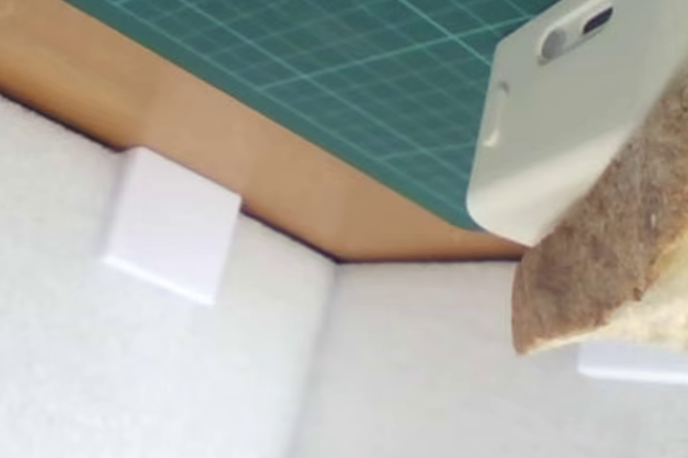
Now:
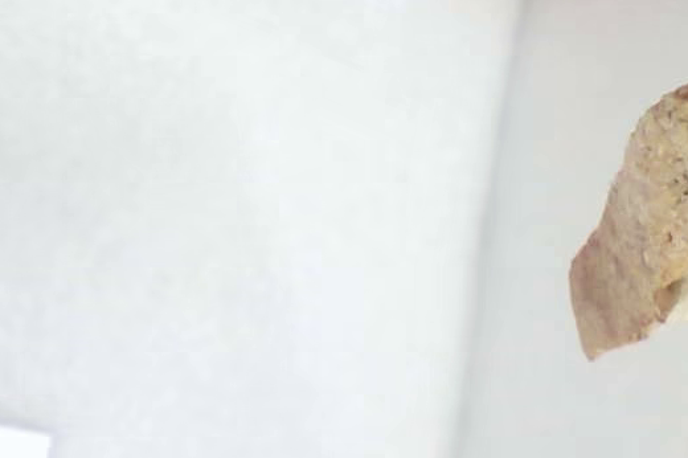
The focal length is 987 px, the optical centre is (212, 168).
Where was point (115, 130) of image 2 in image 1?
out of view
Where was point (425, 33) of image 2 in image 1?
[211, 350]
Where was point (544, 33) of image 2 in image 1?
[347, 349]
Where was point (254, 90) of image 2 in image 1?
out of view
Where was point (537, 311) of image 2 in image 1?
out of view
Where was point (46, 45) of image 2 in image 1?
out of view
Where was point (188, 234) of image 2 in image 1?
out of view
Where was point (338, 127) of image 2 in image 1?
out of view
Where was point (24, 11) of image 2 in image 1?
out of view
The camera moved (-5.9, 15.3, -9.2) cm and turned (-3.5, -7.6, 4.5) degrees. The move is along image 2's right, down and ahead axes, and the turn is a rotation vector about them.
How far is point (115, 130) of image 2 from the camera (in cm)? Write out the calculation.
Match in image 1: out of view, so can't triangulate
Depth ≈ 54.5 cm
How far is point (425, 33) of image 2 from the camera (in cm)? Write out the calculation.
Match in image 1: (211, 350)
Lens distortion: small
With the camera's turn undone = (211, 350) rotated by (3.5, 7.6, -4.5) degrees = (354, 284)
Parallax in y = 284 − 33 = 251 px
Pixels from centre = 284 − 168 = 116 px
Depth = (focal length × move down − pixels from centre × move ahead) ÷ parallax = (987 × 15.3 − 116 × (-9.2)) ÷ 251 = (15101.1 − (-1067.2)) ÷ 251 = 16168.3 ÷ 251 = 64.4 cm
